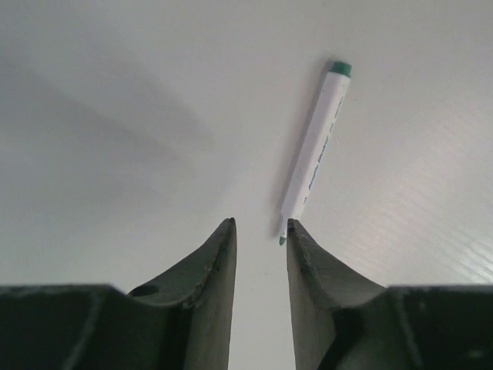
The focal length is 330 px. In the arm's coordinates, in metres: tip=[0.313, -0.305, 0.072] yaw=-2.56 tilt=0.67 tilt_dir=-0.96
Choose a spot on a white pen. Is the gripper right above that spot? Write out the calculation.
White pen: pixel (337, 79)
Spot straight below the gripper: (264, 197)
Error right in the picture ≈ 0.040 m
Error up in the picture ≈ 0.067 m
Picture right, in the arm's axes = (cos(yaw), sin(yaw)) = (cos(-2.56), sin(-2.56)) = (-0.836, -0.549)
Picture up, in the arm's axes = (-sin(yaw), cos(yaw)) = (0.549, -0.836)
Move = error right × picture right + error up × picture up = 0.040 × (-0.836, -0.549) + 0.067 × (0.549, -0.836) = (0.003, -0.078) m
Target = tip + move = (0.313, -0.305) + (0.003, -0.078) = (0.316, -0.383) m
Length of the move = √(0.003² + (-0.078)²) = 0.078 m
Lined up (within 0.02 m)? 0.078 ≥ 0.02, so no
